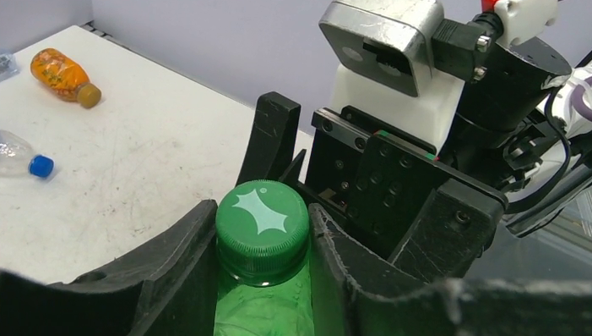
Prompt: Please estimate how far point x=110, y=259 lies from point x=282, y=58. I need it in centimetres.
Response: Straight line: 48.0cm.

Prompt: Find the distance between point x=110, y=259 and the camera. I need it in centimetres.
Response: 47.7cm, roughly.

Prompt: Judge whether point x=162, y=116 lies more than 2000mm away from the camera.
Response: No

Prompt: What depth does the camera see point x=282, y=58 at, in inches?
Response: 28.8in or so.

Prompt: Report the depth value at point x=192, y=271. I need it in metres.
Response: The camera is 0.094m from point x=192, y=271.

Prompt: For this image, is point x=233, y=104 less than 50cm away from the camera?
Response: No

